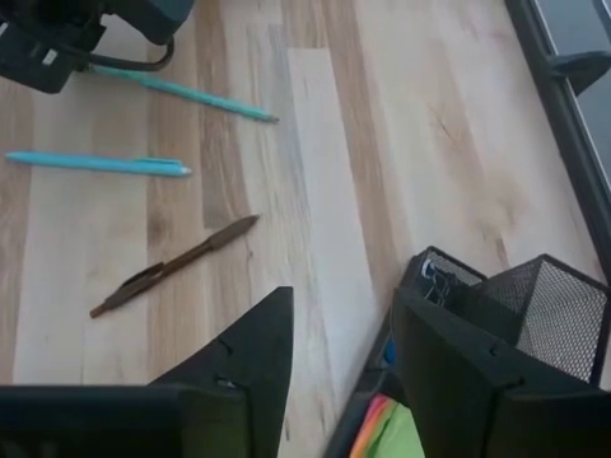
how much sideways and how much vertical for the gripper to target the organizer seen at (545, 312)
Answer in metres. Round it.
That's 0.14 m right and 0.08 m down.
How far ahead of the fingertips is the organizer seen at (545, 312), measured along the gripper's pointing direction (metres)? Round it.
I'd say 0.13 m.
